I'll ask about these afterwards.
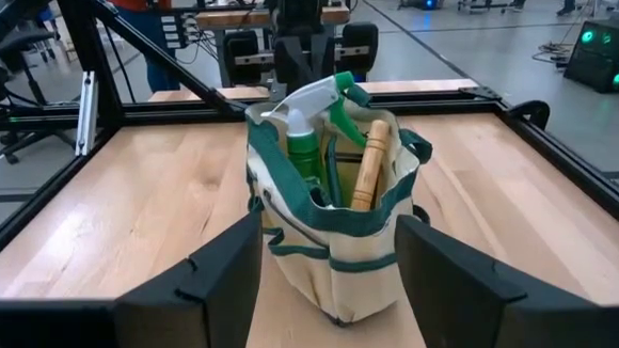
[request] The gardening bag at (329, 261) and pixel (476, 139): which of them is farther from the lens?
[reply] pixel (476, 139)
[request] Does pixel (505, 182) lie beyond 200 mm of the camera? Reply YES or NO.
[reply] YES.
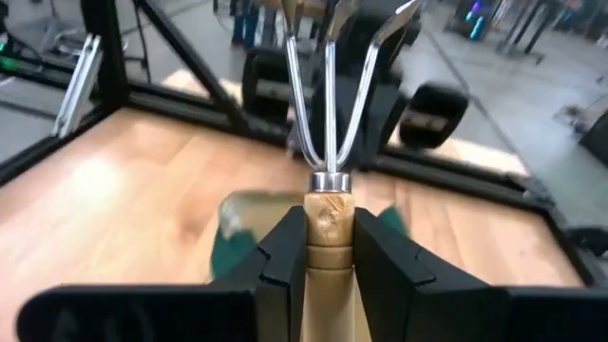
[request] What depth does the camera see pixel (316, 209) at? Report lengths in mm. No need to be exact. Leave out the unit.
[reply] 98
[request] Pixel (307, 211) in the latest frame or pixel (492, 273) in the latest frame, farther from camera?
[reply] pixel (492, 273) in the latest frame
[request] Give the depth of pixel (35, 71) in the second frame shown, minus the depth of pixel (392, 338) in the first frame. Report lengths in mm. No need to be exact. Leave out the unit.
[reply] 218
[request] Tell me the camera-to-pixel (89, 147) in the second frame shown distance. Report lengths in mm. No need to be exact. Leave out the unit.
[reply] 416
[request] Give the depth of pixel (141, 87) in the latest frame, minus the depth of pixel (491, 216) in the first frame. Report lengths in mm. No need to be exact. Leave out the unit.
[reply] 107
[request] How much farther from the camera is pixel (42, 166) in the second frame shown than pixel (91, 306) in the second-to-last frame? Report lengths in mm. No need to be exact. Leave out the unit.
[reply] 341
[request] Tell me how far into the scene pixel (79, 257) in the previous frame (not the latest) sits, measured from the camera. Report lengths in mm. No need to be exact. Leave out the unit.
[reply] 371
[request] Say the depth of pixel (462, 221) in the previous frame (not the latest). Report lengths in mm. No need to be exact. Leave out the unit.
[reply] 408
